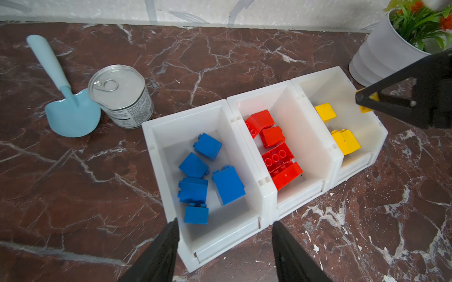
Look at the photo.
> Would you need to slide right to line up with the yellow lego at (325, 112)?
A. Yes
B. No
A
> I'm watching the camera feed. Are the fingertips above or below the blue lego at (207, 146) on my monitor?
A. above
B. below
B
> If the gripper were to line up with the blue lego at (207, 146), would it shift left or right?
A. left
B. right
A
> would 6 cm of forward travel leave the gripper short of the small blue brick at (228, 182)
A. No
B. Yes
B
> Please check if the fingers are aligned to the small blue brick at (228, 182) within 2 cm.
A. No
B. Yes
A
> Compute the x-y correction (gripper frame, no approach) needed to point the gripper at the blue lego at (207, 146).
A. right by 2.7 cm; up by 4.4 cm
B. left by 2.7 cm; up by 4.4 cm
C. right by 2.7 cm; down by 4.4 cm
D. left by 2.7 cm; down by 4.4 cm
D
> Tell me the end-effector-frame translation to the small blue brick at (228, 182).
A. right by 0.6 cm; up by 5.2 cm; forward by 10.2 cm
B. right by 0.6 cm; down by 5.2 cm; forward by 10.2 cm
B
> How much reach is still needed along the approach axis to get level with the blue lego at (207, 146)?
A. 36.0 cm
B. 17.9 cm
B
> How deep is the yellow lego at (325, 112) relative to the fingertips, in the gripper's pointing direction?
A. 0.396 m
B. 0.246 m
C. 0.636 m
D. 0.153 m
B
